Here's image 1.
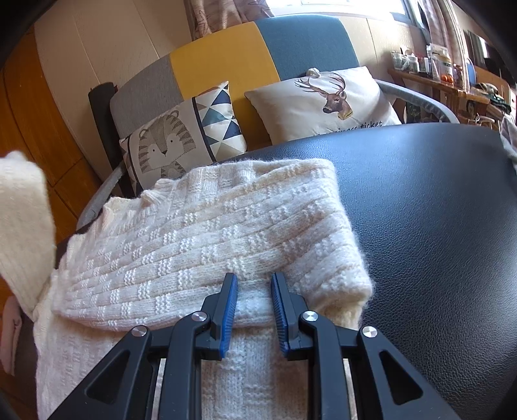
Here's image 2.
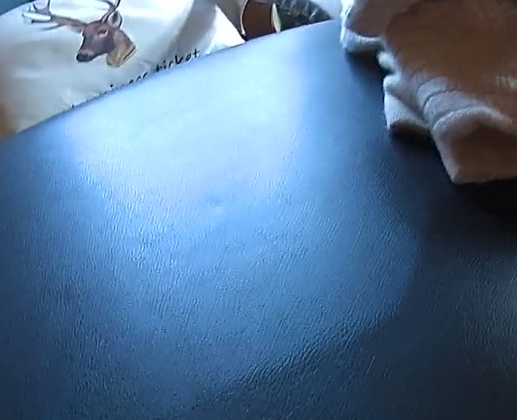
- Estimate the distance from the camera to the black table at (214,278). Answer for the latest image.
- The black table at (214,278) lies at roughly 0.23 meters from the camera.
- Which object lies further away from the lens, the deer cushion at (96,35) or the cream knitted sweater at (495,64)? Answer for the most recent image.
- In terms of distance to the camera, between the deer cushion at (96,35) and the cream knitted sweater at (495,64) the larger belongs to the deer cushion.
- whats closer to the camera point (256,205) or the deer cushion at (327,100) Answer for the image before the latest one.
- Between point (256,205) and the deer cushion at (327,100), the one more in the foreground is point (256,205).
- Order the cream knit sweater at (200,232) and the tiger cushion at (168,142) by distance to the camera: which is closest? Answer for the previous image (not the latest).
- For the cream knit sweater at (200,232) versus the tiger cushion at (168,142), closer to the camera is the cream knit sweater.
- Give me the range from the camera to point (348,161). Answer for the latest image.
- The z-distance from the camera to point (348,161) is 0.29 meters.
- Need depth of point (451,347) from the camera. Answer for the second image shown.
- Point (451,347) sits 0.19 meters from the camera.
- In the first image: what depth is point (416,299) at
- Point (416,299) is at a depth of 0.09 meters.
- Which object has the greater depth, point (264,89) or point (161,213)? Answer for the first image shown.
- Between point (264,89) and point (161,213), the greater distance from the camera belongs to point (264,89).
